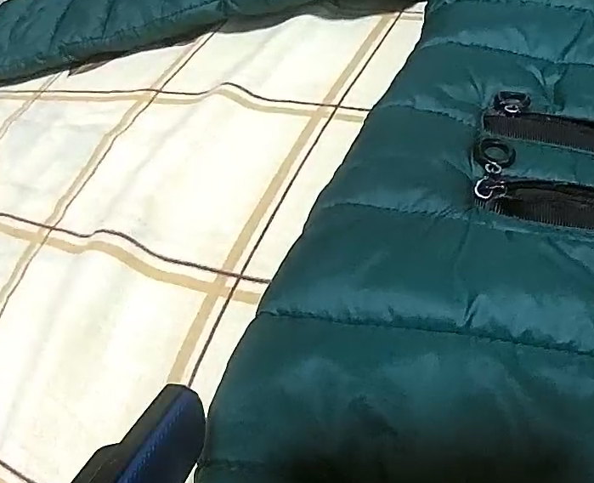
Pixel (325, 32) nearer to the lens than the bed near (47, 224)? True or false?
False
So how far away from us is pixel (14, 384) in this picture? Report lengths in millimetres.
166mm
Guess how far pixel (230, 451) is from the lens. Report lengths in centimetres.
10.8cm
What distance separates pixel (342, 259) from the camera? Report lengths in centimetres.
13.1cm
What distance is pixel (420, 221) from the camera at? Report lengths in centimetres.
13.6cm
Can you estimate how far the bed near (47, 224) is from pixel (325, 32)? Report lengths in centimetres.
16.7cm
